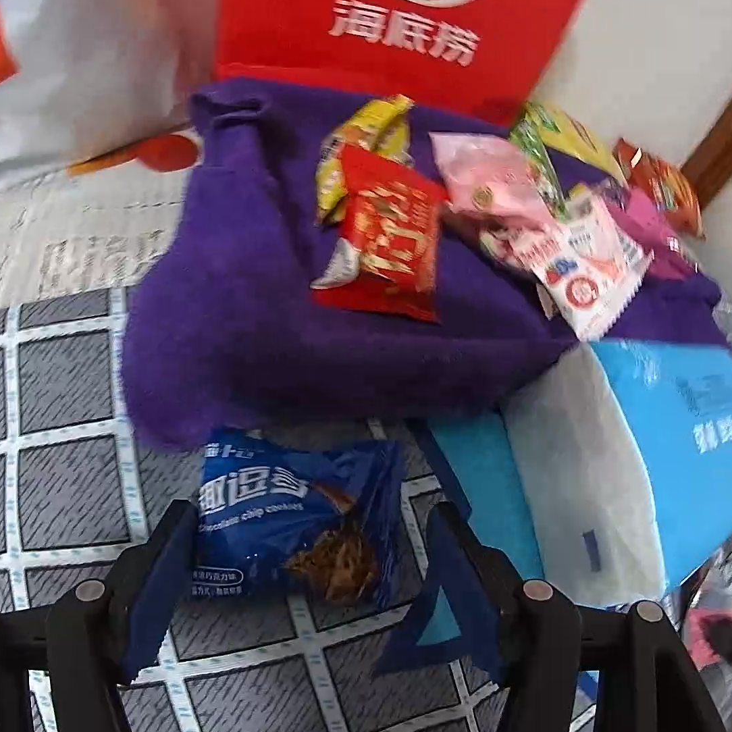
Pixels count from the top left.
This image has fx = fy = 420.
The blue packet at pixel (288, 521) measures 4 centimeters across.
The camera sees the purple cloth at pixel (228, 338) at a depth of 11 centimeters.
The Euclidean distance from the purple cloth at pixel (228, 338) to the blue packet at pixel (288, 521) measures 5 centimeters.
Seen from the camera, the blue packet at pixel (288, 521) lies at a depth of 11 centimeters.
